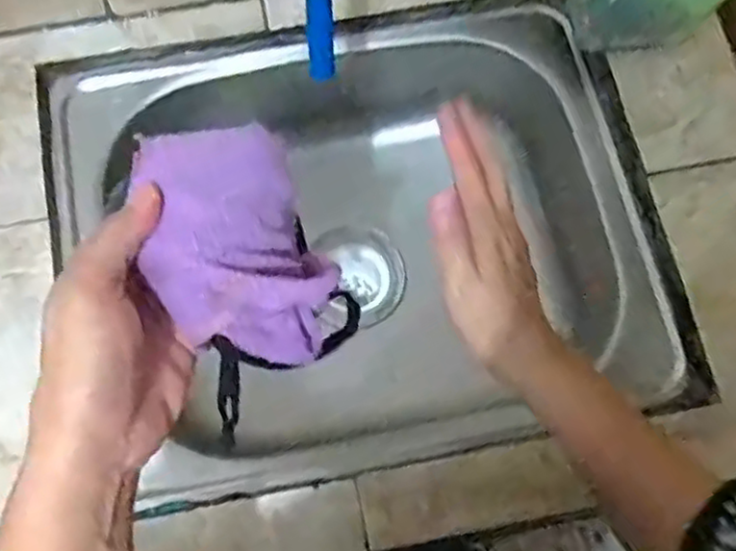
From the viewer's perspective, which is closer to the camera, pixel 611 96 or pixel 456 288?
pixel 456 288

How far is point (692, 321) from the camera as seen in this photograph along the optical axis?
58.3 cm

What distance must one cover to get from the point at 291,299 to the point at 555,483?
11.03 inches

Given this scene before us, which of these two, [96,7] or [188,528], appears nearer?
[188,528]

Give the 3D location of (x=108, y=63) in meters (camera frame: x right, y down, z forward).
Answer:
(-0.232, -0.189, 0.638)

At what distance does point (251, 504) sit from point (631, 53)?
1.572 feet

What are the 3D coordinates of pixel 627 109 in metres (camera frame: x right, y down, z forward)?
(0.221, -0.141, 0.622)

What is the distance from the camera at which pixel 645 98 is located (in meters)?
0.61

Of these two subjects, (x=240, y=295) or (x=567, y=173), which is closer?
(x=240, y=295)

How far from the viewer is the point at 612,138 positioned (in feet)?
2.06

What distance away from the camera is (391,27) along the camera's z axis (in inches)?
26.27

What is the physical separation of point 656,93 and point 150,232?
467 millimetres

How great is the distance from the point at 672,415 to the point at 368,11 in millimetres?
436

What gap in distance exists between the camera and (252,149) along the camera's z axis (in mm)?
350

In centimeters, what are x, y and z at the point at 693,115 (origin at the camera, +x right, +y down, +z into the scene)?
(26.8, -13.2, 60.4)

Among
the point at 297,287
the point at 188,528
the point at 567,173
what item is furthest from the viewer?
the point at 567,173

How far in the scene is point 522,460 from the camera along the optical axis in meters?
0.54

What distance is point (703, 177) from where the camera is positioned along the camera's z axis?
0.60 metres

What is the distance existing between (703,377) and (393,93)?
0.38 metres

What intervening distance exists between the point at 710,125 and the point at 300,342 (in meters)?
0.43

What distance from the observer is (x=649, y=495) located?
0.39m

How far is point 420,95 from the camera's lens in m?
0.71

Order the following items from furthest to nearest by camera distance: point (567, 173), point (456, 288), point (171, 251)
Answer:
point (567, 173), point (456, 288), point (171, 251)
